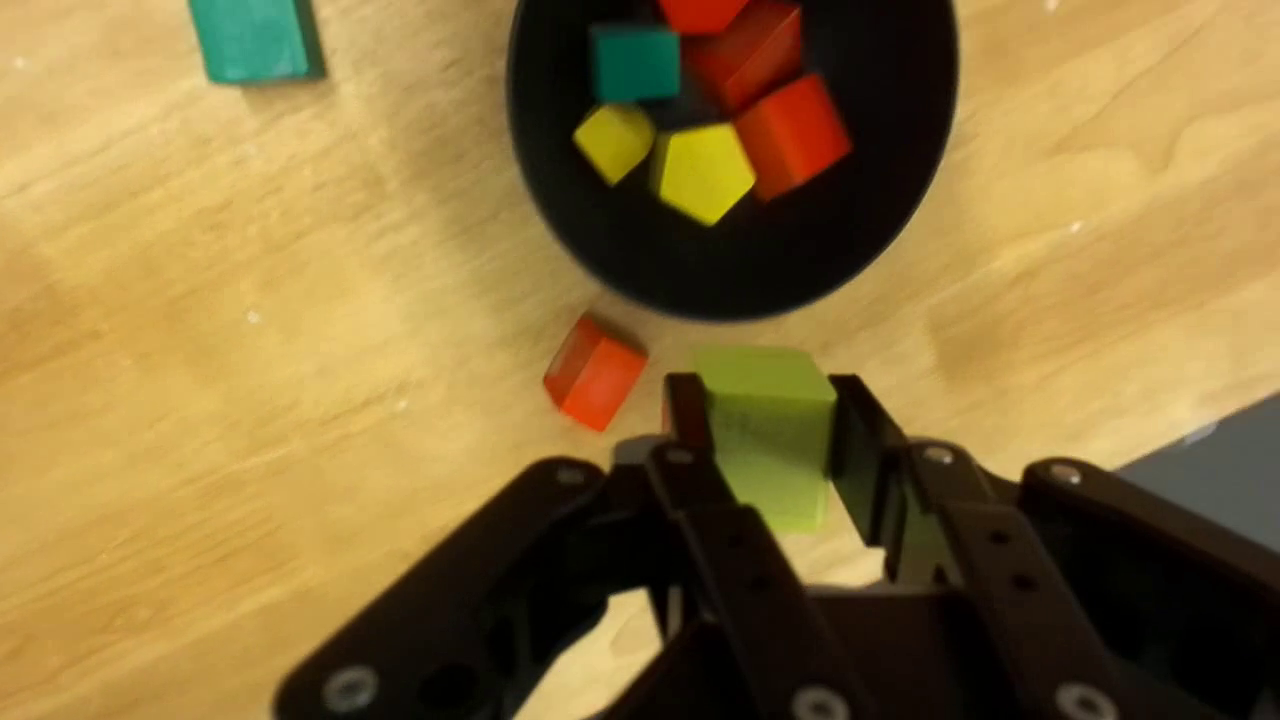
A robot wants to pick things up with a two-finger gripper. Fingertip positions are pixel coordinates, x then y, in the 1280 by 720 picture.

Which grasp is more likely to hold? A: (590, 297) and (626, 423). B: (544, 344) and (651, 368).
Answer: B

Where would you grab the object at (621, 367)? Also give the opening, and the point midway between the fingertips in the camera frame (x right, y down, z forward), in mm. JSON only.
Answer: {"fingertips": [[546, 339], [639, 392]], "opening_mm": 53, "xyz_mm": [-24, 1, 355]}

